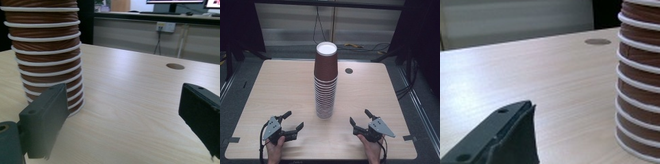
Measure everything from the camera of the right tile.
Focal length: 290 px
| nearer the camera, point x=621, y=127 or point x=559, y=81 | point x=621, y=127 |
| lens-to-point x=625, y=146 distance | 22.2 cm |
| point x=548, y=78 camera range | 37.9 cm |
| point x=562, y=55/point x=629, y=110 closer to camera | point x=629, y=110 |
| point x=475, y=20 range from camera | 162.5 cm |
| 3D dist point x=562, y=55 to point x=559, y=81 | 10.8 cm |
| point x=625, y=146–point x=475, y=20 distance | 150.8 cm |
